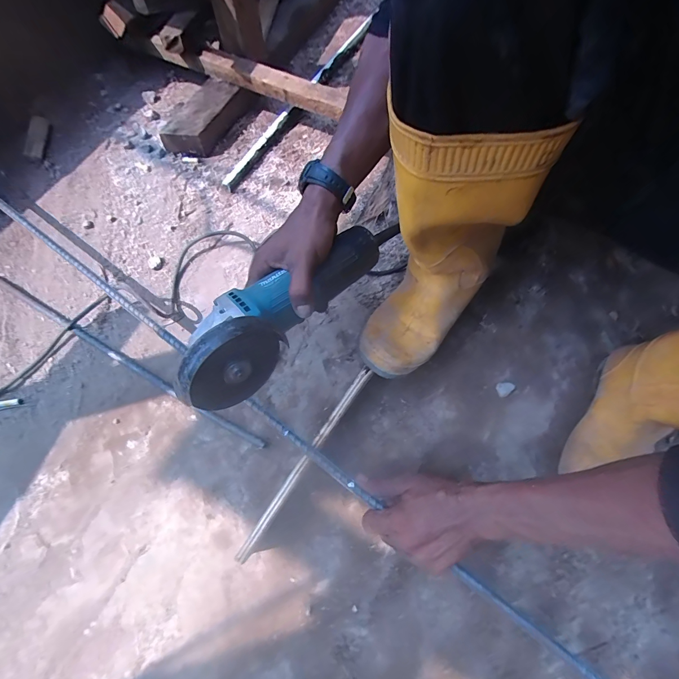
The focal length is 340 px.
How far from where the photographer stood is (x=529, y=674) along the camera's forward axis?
39.1 cm

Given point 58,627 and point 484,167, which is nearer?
point 484,167

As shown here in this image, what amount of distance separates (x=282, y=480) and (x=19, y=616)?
0.341 m

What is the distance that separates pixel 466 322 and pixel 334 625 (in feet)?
1.443

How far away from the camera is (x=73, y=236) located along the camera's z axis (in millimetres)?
585

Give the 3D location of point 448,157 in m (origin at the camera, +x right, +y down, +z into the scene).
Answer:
(0.079, -0.133, 0.251)

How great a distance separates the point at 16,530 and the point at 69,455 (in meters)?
0.101

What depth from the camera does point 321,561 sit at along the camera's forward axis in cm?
42.8

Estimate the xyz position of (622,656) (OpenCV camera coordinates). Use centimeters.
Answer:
(32.6, 36.6, 39.5)

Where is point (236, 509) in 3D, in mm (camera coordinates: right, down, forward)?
(-136, 224, 451)

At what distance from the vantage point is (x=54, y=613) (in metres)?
0.408

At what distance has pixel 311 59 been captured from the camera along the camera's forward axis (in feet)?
2.426

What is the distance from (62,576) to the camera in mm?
422

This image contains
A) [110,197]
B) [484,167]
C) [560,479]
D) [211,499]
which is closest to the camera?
[484,167]

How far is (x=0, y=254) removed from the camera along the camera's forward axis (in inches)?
22.44

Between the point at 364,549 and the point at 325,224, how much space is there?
392 millimetres

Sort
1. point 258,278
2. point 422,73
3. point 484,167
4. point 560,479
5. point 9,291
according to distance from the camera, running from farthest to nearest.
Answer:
point 9,291
point 258,278
point 560,479
point 484,167
point 422,73

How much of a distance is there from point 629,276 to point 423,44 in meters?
0.582

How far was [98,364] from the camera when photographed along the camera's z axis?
1.674 ft

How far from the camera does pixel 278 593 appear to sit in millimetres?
416

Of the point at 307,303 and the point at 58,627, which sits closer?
the point at 307,303

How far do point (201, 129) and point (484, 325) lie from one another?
59.3cm

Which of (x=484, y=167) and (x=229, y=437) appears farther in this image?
(x=229, y=437)
